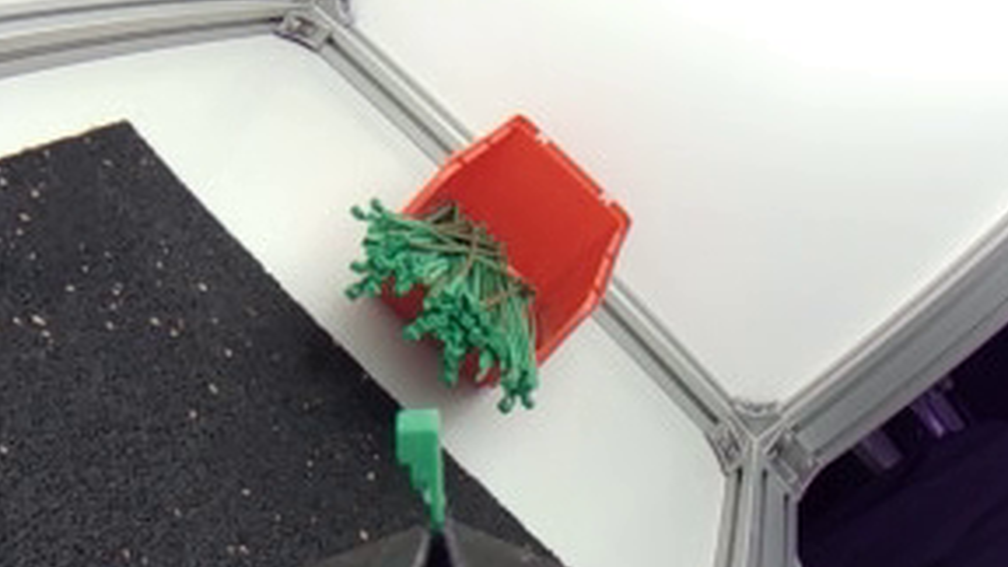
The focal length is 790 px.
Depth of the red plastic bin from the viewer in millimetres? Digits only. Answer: 711
